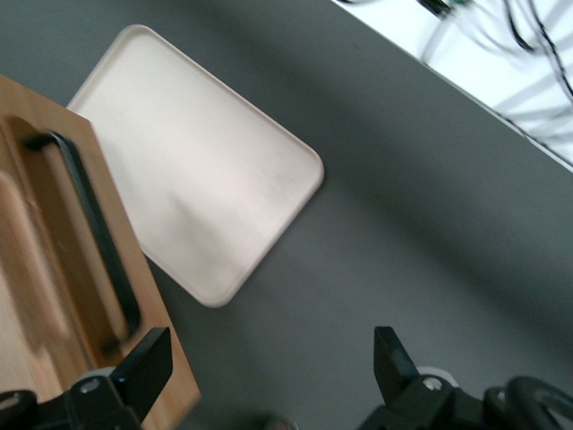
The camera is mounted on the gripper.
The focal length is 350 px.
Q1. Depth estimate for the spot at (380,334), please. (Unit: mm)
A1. About 129 millimetres

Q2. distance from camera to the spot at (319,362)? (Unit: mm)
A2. About 483 millimetres

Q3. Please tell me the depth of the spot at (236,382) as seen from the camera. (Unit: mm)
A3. About 496 millimetres

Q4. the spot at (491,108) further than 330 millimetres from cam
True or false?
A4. True

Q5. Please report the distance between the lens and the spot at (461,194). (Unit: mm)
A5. About 470 millimetres

